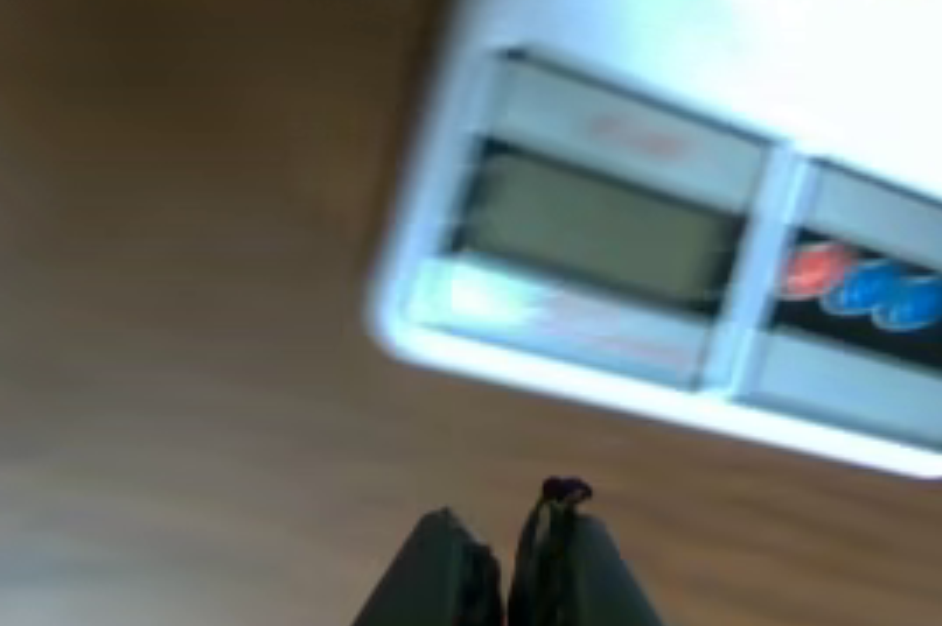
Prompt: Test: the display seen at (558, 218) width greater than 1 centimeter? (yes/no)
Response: yes

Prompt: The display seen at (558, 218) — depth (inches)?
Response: The depth is 8.7 inches.

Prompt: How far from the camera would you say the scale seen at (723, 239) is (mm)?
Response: The camera is 234 millimeters from the scale seen at (723, 239).

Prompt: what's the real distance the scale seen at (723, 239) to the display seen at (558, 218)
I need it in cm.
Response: I'd say 3.7 centimeters.

